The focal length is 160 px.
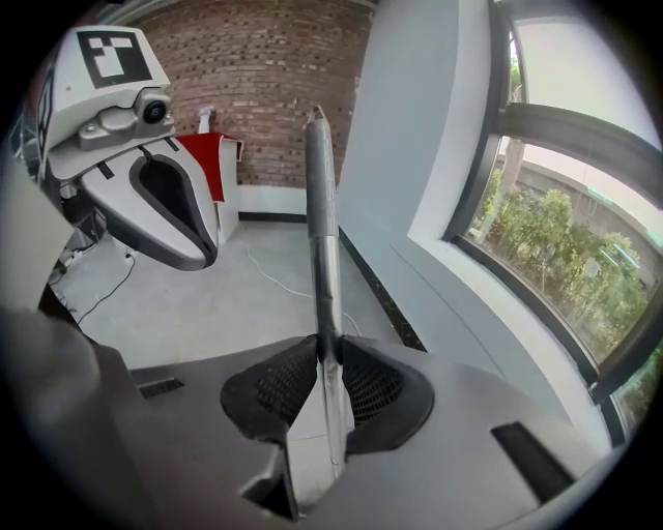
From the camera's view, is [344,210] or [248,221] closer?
[344,210]

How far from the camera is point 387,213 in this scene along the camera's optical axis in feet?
2.459

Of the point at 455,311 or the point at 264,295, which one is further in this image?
the point at 264,295

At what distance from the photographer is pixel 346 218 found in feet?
4.185

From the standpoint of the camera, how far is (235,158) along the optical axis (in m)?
1.090

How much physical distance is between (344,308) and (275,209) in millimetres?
1211

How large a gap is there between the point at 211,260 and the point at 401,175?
30.92 inches

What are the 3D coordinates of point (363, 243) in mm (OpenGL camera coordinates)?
(216, 117, -998)

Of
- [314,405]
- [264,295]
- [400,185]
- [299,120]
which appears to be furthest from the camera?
[299,120]

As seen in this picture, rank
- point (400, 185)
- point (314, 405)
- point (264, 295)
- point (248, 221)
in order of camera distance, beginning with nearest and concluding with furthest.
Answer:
point (314, 405), point (400, 185), point (264, 295), point (248, 221)

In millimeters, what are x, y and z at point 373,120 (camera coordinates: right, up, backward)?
(291, 937, -818)

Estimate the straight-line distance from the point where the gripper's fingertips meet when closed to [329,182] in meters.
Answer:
0.112

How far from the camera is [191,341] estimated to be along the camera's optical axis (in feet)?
1.474

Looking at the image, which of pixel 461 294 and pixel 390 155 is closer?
pixel 461 294

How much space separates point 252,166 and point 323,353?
1.622 meters

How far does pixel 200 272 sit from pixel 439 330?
1.166 meters

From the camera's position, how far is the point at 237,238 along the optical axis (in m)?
1.137

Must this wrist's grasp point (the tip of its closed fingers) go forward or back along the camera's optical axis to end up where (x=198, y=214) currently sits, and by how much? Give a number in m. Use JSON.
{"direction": "back", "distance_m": 0.018}

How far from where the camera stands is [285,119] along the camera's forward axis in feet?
3.490

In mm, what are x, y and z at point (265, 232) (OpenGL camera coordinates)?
(-548, 254, -1292)

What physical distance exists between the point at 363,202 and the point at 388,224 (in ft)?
1.099

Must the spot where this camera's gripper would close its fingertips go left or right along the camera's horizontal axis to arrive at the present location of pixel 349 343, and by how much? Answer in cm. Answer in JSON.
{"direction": "right", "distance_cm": 2.1}

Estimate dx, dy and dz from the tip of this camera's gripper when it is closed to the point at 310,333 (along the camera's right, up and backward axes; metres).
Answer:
(-0.070, -0.234, -0.490)

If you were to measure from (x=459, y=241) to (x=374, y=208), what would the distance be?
0.482 meters

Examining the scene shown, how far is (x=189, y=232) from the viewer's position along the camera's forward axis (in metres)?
0.080

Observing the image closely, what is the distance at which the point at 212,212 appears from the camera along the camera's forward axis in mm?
102

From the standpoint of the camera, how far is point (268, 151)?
1.194 m
